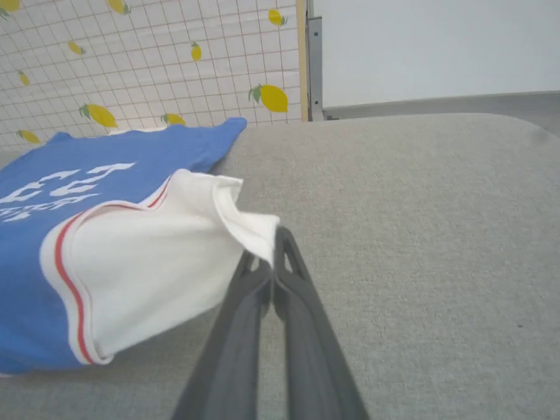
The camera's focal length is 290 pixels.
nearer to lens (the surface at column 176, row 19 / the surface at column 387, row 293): the surface at column 387, row 293
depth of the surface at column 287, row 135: 363 mm
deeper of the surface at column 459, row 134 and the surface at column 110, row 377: the surface at column 459, row 134
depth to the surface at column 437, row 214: 256 mm
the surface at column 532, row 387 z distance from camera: 165 mm
